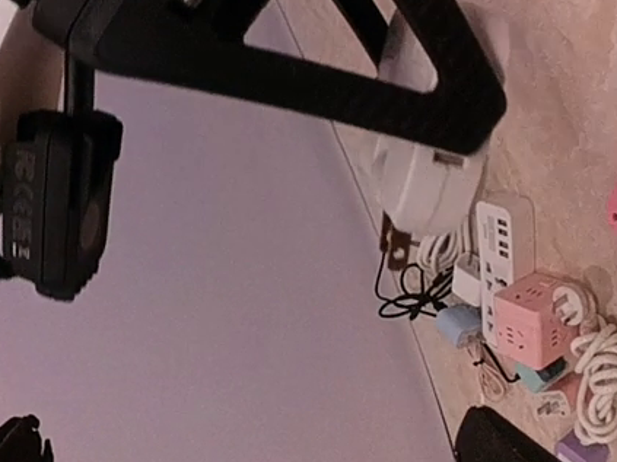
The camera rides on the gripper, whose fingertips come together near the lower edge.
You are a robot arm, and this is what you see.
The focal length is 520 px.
Euclidean distance to the pink cube near (533, 321) from fingertips: 14.4 in.
gripper lateral delta to the white strip near (499, 236): 9.2 in to the right.
the white strip near (499, 236) offset from the jaw tips along pointing direction: 12.0 in.
